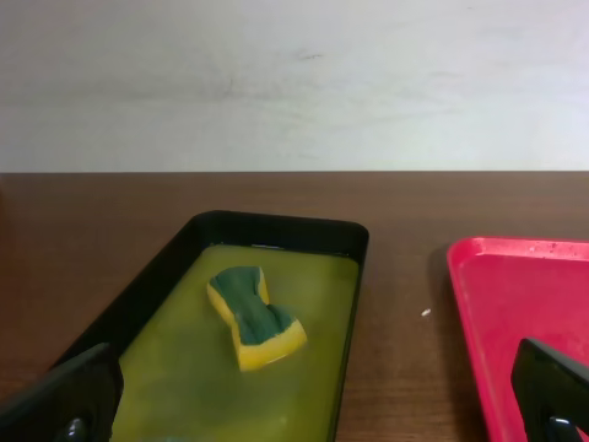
(1) Does the camera see pixel (150, 284) at a greater distance than pixel (298, 100)? Write 1 for yes and 0 for no.
Solution: 0
(2) Farther one, pixel (91, 198) or pixel (430, 407)? Tell me briefly.
Solution: pixel (91, 198)
(3) Relative to pixel (513, 297), how far back does pixel (54, 181) sit? No need to be exact. Tell me briefly.
Solution: About 301 millimeters further away.
(4) Work out how far pixel (533, 79) is from the camera's viewpoint. No need to be exact. Tell me briefly.
Solution: Looks like 532 millimeters.
(5) In three-dimensional space, how far apart are pixel (430, 407) and pixel (150, 284)? No need to be exact. Answer in a sentence.
Solution: The distance is about 244 millimeters.
